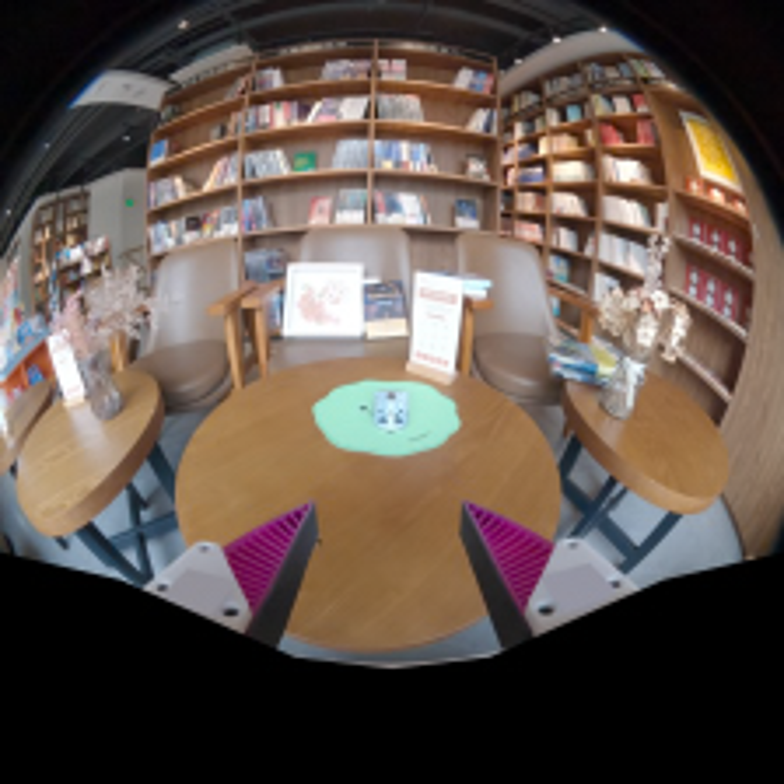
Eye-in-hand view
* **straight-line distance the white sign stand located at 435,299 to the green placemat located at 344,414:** 281 mm
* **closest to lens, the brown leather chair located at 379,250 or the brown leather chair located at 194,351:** the brown leather chair located at 194,351
